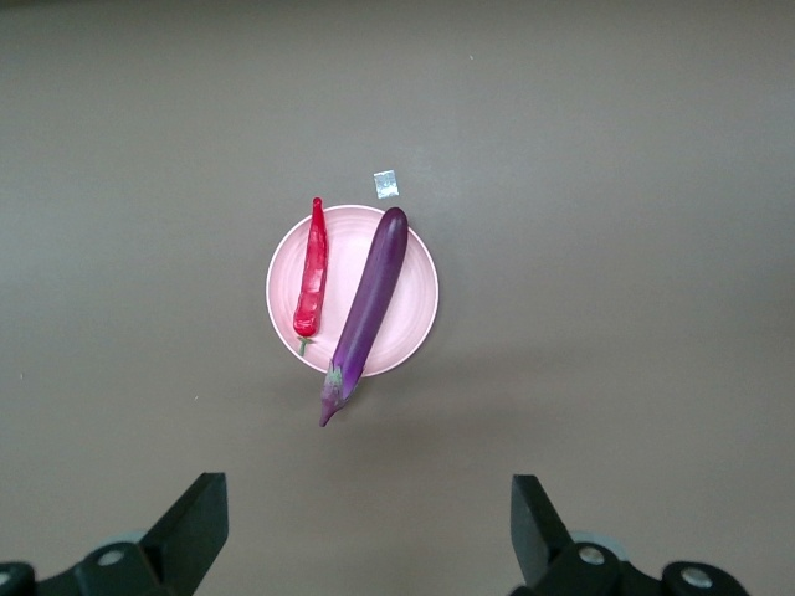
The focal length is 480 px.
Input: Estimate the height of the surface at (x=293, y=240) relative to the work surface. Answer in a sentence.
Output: Measured up from the work surface, the surface at (x=293, y=240) is at 22 mm.
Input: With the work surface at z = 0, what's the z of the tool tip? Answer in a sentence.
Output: To bring its tips level with the work surface, the hand must descend 415 mm.
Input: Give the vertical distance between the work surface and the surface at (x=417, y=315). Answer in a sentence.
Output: Measured up from the work surface, the surface at (x=417, y=315) is at 18 mm.
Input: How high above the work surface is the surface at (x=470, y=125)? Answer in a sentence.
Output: Relative to the work surface, the height of the surface at (x=470, y=125) is 0 mm.
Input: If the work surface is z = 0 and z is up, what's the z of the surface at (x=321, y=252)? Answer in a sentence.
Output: Relative to the work surface, the height of the surface at (x=321, y=252) is 25 mm.
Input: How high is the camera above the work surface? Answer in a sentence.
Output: The camera is 572 mm above the work surface.
